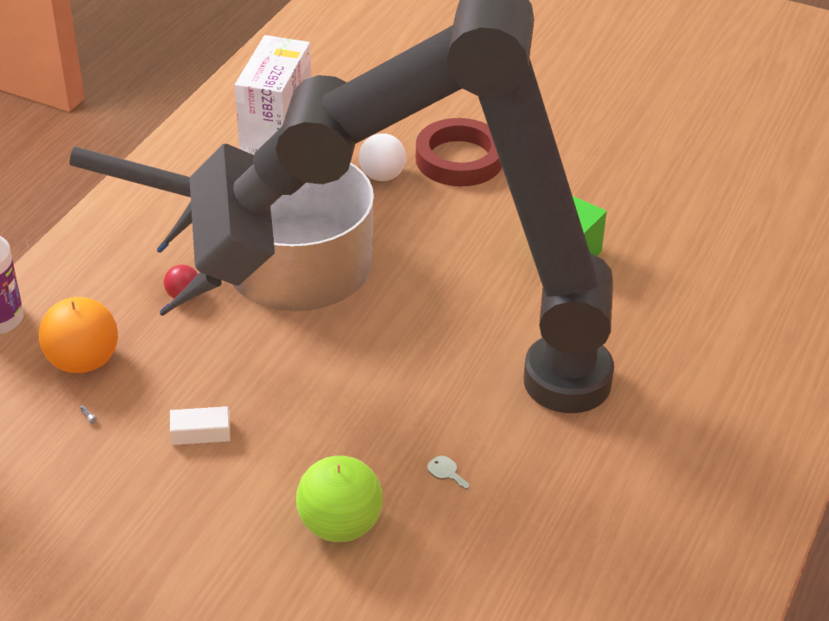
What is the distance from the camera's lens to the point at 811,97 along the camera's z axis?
2000mm

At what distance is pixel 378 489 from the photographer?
142.3cm

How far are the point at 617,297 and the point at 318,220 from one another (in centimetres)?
35.9

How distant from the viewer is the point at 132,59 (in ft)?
10.23

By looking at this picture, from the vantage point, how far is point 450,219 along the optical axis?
70.99 inches

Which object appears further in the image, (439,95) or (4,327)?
(4,327)

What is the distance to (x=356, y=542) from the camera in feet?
4.74

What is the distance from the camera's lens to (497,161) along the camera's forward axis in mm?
1855

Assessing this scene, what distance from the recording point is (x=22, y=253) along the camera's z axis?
8.754 feet

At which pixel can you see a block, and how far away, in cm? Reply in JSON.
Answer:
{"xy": [199, 425], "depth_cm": 152.3}

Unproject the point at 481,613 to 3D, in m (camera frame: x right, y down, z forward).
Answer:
(0.060, 0.274, 1.388)

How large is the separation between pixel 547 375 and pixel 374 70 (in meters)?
0.38

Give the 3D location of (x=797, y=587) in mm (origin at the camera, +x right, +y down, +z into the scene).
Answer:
(538, 390, 2162)

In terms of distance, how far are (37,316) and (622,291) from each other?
642 mm

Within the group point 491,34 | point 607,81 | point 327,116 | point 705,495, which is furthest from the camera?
point 607,81

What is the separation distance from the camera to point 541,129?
4.514 feet

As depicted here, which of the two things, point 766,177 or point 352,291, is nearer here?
point 352,291

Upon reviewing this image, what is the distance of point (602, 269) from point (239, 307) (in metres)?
0.41
